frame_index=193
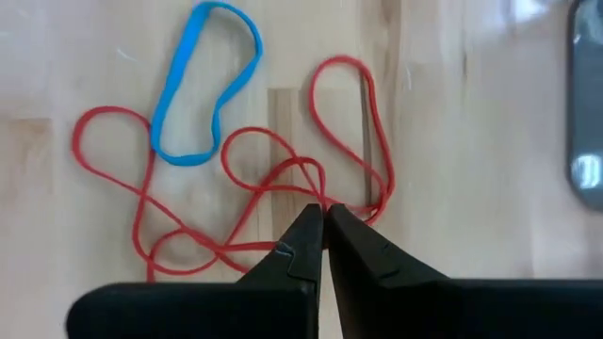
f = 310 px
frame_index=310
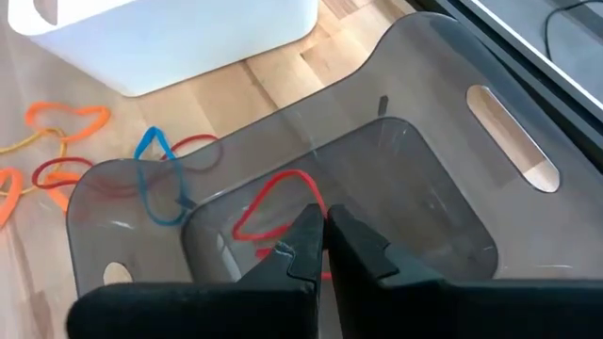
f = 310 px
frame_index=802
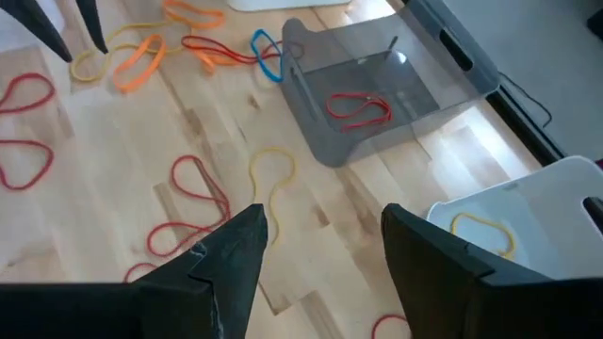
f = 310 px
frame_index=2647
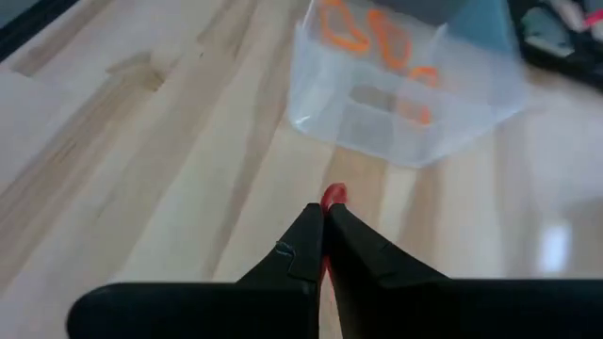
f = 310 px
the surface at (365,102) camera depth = 0.186 m.
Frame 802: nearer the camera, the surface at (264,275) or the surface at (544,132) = The surface at (264,275).
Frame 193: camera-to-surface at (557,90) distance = 0.162 m.
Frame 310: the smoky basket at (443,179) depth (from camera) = 0.192 m.
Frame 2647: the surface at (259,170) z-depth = 0.207 m.
